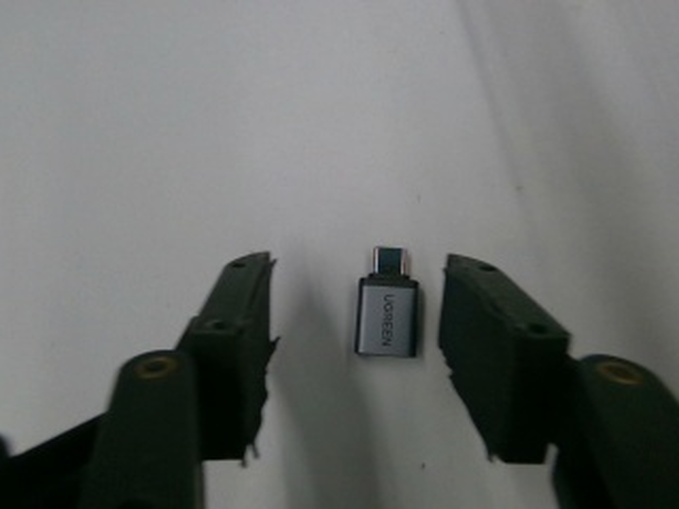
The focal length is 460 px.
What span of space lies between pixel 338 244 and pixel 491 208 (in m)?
0.041

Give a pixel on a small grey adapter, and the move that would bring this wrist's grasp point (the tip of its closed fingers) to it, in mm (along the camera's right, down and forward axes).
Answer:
(385, 317), offset (9, 8, -2)

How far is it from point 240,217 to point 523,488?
9.5cm

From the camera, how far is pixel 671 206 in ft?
0.400

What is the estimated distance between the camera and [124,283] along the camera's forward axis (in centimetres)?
12.0

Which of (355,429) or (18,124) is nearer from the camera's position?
(355,429)

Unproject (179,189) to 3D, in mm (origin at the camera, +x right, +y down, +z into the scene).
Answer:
(-45, -18, 126)

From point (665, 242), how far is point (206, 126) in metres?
0.124

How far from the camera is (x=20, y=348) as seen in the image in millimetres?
117

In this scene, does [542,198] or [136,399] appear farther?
[542,198]

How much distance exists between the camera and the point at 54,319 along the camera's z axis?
0.119 metres

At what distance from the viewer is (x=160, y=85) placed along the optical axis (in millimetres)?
133

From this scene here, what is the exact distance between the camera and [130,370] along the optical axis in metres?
0.063

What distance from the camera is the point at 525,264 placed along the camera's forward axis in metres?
0.119

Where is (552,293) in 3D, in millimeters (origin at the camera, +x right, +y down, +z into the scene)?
(53, 10, 117)

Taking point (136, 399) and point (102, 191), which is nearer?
point (136, 399)

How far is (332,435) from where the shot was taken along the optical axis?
111 mm

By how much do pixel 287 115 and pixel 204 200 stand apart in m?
0.034
